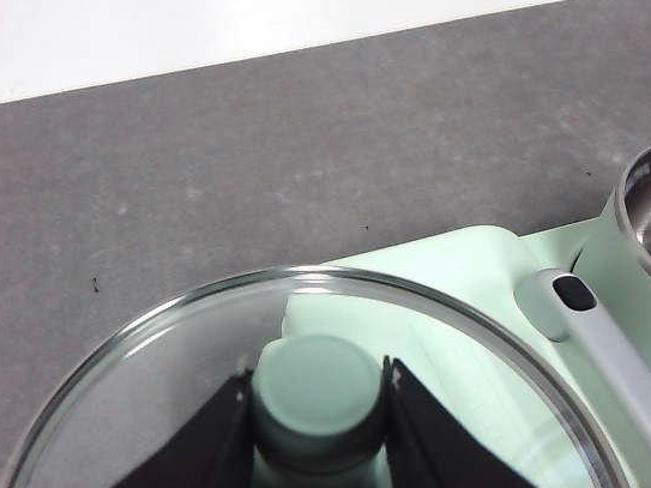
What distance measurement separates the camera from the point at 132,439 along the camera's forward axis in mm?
162

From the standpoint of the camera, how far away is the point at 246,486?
10.0 cm

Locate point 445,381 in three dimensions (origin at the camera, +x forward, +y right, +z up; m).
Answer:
(0.178, 0.039, -0.045)

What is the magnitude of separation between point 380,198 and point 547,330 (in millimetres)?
232

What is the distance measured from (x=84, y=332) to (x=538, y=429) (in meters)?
0.355

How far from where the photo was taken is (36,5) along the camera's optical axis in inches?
20.78

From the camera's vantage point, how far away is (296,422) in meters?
0.103

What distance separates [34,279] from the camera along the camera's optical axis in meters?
0.446

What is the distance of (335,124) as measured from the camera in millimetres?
574

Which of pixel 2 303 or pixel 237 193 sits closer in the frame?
pixel 2 303

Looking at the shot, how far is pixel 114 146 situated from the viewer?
54.8 cm

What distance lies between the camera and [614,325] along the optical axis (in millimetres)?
278

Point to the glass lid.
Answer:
[154, 431]

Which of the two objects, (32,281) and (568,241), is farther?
(32,281)

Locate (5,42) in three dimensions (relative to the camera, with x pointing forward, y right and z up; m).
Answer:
(0.544, -0.319, 0.201)

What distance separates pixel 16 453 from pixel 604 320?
262 millimetres

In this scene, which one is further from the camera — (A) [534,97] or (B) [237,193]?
(A) [534,97]

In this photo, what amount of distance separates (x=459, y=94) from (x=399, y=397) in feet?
1.830
